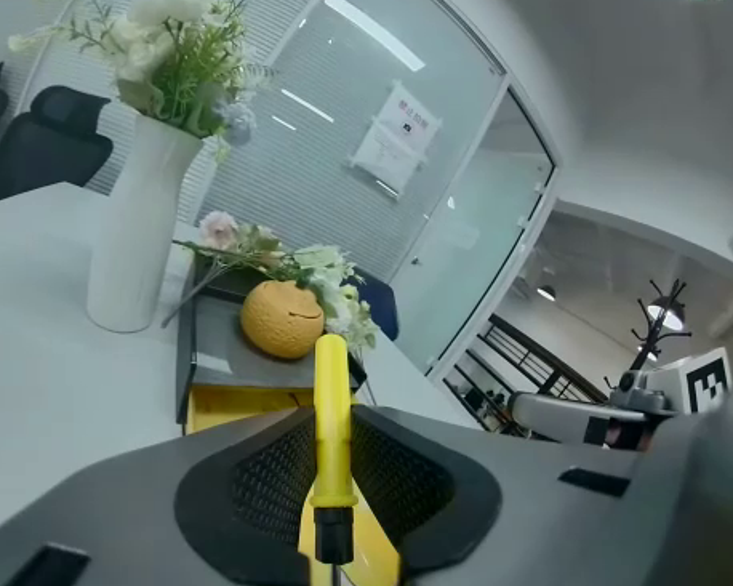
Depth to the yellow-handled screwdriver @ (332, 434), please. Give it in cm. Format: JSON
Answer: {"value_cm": 10.9}
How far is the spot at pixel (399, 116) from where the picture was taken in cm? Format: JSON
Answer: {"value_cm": 103.5}
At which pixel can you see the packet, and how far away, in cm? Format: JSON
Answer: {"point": null, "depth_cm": null}
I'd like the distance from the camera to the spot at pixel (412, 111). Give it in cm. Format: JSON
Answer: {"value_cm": 104.8}
